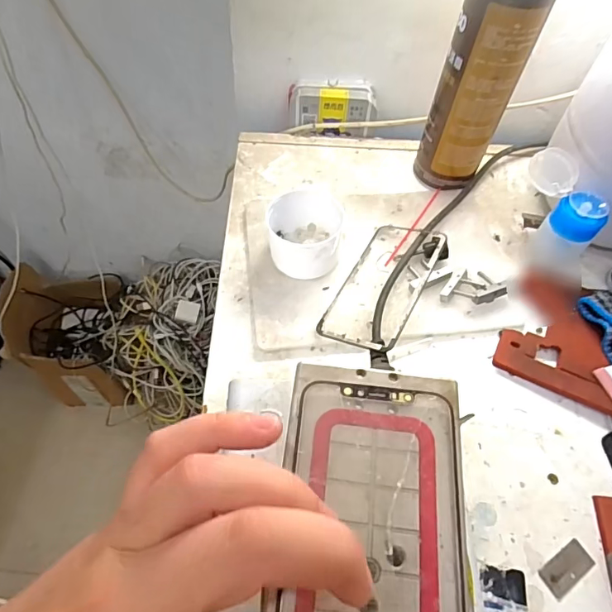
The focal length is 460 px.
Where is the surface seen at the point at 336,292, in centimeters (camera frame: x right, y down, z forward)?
(2.7, -1.2, 40.8)

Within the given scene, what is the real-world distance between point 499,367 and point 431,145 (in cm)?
22.6

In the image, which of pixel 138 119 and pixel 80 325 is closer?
pixel 138 119

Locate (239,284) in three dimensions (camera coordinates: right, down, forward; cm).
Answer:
(-6.0, -2.0, 41.7)

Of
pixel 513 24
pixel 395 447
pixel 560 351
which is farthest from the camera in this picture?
pixel 560 351

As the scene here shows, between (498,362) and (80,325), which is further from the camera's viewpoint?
(80,325)

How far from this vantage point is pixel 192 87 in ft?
2.198

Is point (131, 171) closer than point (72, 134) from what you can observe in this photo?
No

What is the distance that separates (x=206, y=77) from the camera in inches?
25.87

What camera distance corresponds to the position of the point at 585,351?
38.4 cm

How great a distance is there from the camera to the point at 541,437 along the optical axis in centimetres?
35.8

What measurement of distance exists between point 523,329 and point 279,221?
0.237 meters

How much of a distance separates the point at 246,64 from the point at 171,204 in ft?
1.402

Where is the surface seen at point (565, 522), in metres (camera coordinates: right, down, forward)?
(0.182, 0.152, 0.326)

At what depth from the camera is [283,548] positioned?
0.404 ft

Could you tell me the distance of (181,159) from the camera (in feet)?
2.542

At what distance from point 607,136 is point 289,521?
0.404 meters

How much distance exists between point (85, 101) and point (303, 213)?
498 millimetres

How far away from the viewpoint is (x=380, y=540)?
17.8 centimetres

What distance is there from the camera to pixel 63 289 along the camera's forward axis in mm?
1088

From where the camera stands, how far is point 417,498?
0.187m

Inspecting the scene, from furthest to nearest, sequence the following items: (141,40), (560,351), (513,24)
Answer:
(141,40) → (560,351) → (513,24)

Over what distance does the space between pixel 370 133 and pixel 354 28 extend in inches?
4.13
